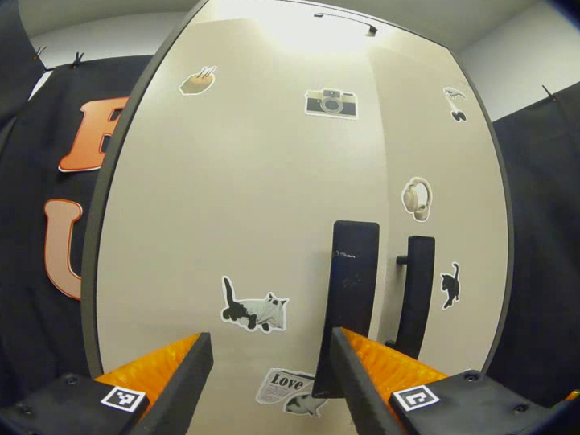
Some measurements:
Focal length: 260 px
Could you work out the distance between pixel x=243, y=162 and pixel x=73, y=153? Measure in cm.
Answer: roughly 73.0 centimeters
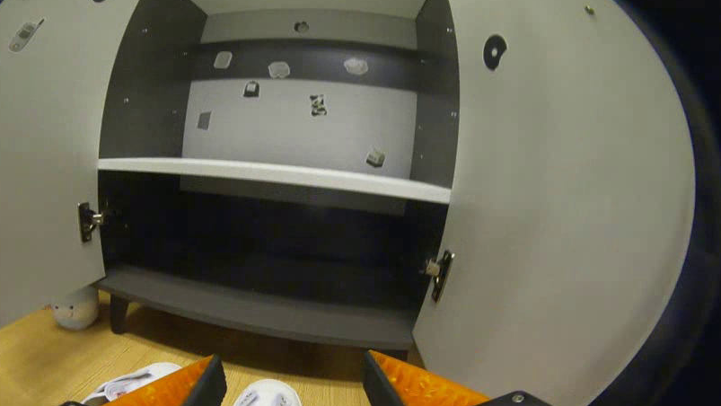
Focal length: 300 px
Could you work out the distance between pixel x=268, y=162 and pixel x=514, y=212? Measure in cm.
Answer: roughly 49.3 centimeters
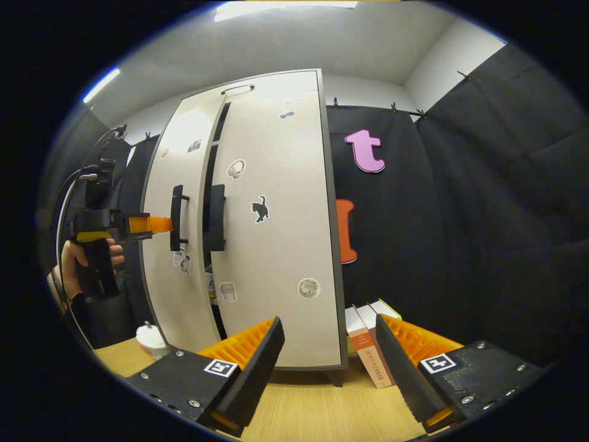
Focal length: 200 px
Could you work out the distance between pixel x=467, y=321 and pixel x=303, y=264? Measure in cm.
Answer: roughly 84.3 centimeters
